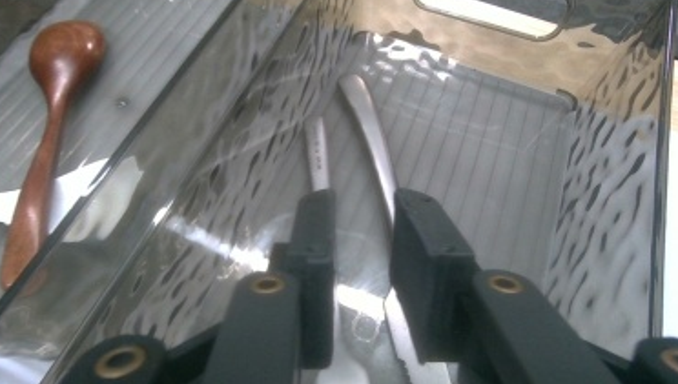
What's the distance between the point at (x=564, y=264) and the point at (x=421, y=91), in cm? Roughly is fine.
13 centimeters
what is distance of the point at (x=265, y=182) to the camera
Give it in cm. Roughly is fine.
20 centimeters
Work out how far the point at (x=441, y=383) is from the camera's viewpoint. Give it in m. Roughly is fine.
0.17 meters
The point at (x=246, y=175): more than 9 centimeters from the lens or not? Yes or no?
Yes
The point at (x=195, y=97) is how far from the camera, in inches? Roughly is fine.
6 inches
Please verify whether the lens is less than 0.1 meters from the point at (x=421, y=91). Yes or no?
No
